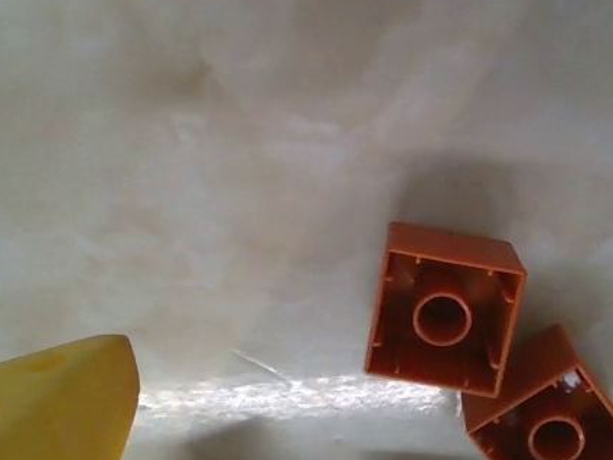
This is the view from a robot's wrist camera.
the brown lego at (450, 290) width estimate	33 mm
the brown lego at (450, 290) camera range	128 mm
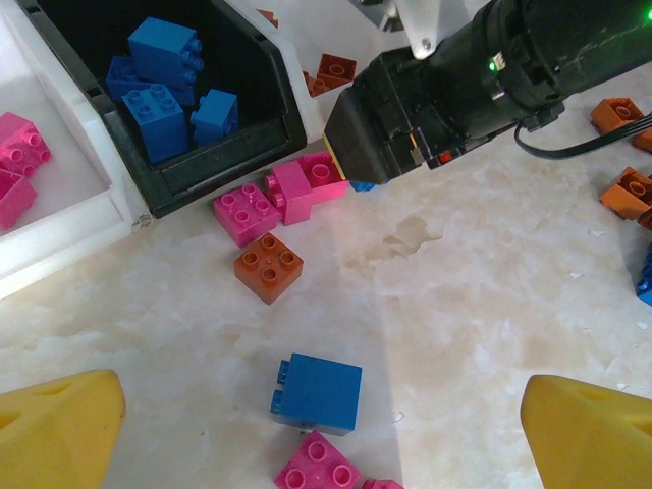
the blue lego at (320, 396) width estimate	38 mm
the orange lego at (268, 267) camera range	244 mm
